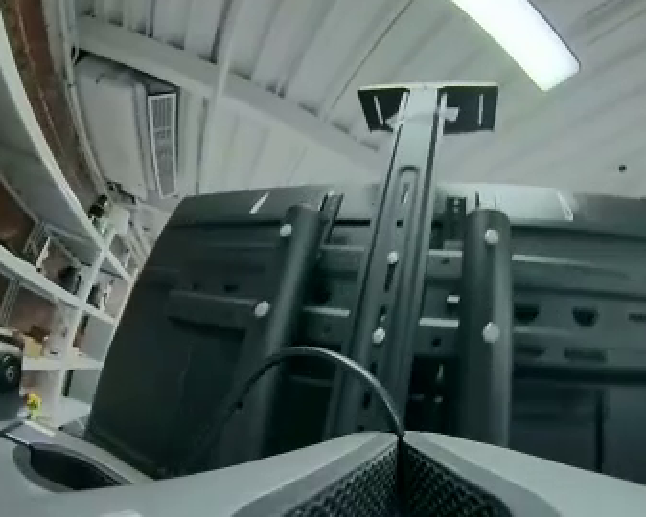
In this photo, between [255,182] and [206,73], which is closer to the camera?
[206,73]

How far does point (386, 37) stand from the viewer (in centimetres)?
125.2

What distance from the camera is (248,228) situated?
0.562 meters

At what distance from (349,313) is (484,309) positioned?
0.138m

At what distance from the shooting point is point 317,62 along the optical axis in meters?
1.511

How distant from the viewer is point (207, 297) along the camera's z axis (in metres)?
0.387

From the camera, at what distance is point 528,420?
0.236 m

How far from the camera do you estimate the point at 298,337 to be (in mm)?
308

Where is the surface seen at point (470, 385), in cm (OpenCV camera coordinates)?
(10.8, 9.7, 18.6)

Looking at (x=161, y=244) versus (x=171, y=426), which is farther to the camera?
(x=161, y=244)

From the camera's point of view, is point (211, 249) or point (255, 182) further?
point (255, 182)

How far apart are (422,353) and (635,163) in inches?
82.17

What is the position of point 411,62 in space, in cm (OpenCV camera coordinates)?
(39.7, -102.6, 131.6)

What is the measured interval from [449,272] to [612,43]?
160.6 cm

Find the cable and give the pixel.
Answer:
(353, 366)

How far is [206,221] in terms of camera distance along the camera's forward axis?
25.35 inches

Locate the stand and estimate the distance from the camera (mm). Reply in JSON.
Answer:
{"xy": [403, 249], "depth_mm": 307}

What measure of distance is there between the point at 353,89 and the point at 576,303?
171.3 cm

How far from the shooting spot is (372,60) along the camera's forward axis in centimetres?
138.1
